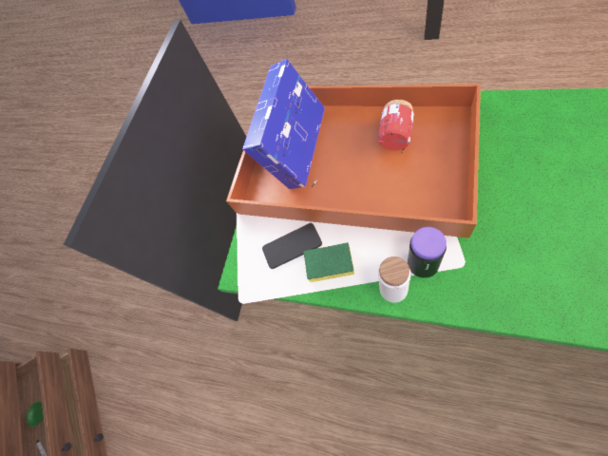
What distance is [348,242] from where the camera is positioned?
2.727ft

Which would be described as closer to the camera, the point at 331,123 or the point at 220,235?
the point at 331,123

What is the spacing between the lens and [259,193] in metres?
0.984

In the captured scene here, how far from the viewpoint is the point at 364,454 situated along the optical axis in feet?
3.871

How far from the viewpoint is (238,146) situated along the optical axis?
1351 mm

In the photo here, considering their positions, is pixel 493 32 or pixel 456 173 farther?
pixel 493 32

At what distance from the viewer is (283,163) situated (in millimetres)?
864

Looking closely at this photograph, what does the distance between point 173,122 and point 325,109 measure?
1.464 feet

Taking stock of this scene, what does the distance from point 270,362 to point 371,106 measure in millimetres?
1017

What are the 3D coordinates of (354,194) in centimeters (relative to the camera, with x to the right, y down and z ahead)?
(13.4, -8.9, 91.5)

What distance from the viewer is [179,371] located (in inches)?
56.76

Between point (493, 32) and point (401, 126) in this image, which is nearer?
point (401, 126)

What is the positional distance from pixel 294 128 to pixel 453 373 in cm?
100.1

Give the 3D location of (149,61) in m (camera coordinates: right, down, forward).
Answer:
(-1.074, -1.160, 2.407)

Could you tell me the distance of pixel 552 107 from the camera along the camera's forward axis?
35.32 inches

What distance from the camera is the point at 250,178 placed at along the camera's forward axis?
1.011 m

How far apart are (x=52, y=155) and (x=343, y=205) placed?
2.189 meters
